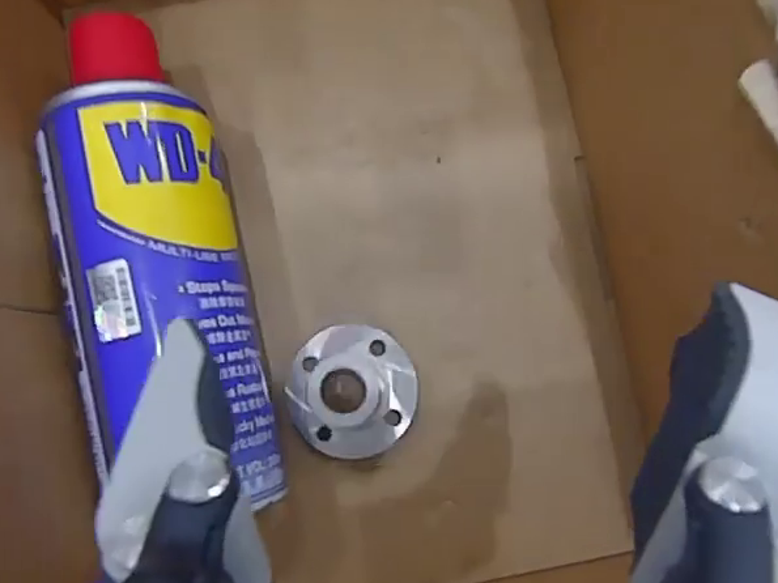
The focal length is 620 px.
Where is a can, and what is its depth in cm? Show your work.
Location: (143, 222)
Endpoints: (68, 311), (248, 277)
Span in the image = sqrt((248 - 68)^2 + (311 - 277)^2) = 183 px
Actual span ≈ 6.0 cm
Distance from the camera = focal length * actual span / span in the image = 620 * 6.0 / 183 = 20.3 cm
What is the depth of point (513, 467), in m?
0.27
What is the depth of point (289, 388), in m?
0.25
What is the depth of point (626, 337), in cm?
26.7
